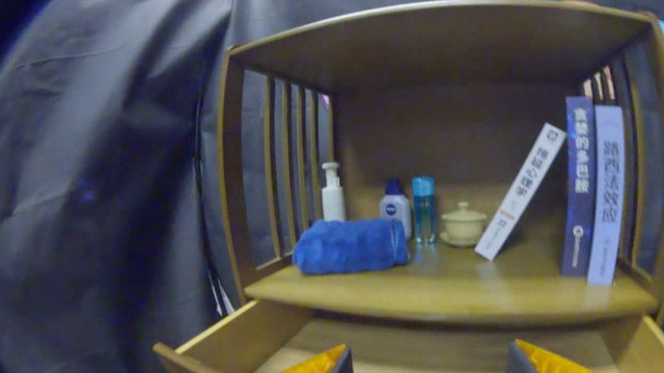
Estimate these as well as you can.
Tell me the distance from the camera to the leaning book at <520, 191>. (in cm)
38.6
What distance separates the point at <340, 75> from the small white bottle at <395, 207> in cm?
30.7
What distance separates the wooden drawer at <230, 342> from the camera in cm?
34.4
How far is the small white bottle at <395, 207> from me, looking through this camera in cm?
59.5
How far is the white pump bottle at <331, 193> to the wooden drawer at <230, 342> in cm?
37.0
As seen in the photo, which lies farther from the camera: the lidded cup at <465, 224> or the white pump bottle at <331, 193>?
white pump bottle
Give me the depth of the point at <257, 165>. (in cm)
82.2
